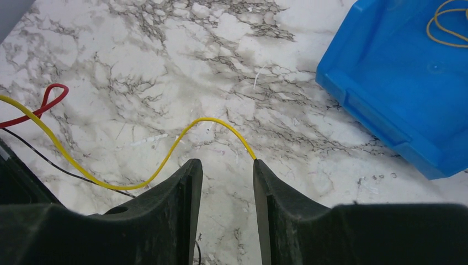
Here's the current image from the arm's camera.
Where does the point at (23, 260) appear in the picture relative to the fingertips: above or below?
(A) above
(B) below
B
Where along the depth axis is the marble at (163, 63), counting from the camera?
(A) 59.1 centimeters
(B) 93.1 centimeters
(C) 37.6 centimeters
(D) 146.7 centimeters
C
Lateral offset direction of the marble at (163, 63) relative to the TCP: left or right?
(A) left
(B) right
A
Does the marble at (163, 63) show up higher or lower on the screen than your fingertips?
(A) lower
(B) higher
B
